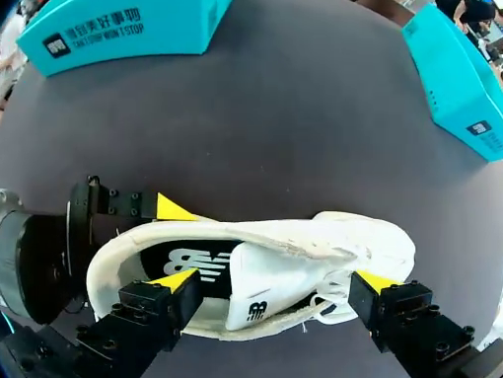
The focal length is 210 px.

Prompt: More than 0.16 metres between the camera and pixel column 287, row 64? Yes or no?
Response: Yes

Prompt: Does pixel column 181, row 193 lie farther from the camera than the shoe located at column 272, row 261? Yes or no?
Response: Yes

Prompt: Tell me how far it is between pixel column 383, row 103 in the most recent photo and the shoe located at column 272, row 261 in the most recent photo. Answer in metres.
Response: 0.294 metres

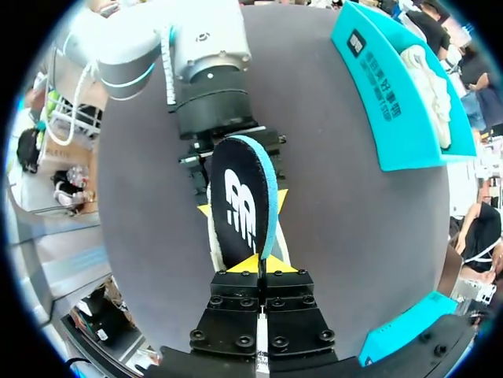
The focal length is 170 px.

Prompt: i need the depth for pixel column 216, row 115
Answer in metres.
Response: 0.104 metres

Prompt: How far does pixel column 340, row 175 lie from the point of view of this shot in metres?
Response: 0.253 metres

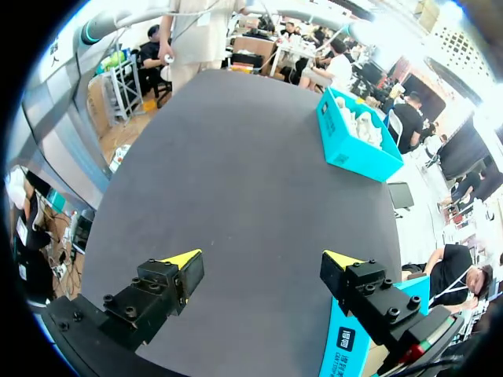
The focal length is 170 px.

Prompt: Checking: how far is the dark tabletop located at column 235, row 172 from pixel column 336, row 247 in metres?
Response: 0.330 metres

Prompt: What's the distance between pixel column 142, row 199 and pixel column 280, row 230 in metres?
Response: 0.350 metres

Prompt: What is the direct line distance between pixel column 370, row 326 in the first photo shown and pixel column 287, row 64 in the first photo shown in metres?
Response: 0.291 metres

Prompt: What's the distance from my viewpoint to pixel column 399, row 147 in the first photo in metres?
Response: 0.243 metres

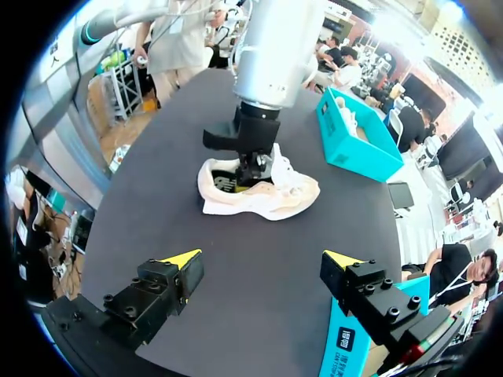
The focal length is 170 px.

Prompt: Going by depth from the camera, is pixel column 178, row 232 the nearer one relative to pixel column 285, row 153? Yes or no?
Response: Yes

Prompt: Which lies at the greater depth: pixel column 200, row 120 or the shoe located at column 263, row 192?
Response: Pixel column 200, row 120

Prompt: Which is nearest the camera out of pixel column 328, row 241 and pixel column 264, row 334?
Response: Pixel column 264, row 334

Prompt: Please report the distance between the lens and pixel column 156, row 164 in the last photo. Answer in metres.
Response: 0.384 metres

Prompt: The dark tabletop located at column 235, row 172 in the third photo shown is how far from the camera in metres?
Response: 0.426 metres

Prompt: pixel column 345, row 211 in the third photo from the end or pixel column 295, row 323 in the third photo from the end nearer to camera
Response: Pixel column 295, row 323 in the third photo from the end

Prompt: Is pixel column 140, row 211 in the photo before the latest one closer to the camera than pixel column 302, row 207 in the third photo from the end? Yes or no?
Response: No

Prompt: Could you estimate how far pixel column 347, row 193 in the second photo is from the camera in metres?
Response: 0.253 metres

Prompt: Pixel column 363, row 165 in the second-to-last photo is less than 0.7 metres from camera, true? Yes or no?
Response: Yes

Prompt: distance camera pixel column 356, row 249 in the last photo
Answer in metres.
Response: 0.396 metres

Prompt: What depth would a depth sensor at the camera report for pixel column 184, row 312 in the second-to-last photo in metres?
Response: 0.243 metres

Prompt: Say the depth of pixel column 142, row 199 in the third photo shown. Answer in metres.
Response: 0.331 metres

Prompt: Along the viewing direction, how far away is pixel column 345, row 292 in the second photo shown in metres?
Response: 0.251 metres

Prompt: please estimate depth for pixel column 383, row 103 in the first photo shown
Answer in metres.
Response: 0.252 metres

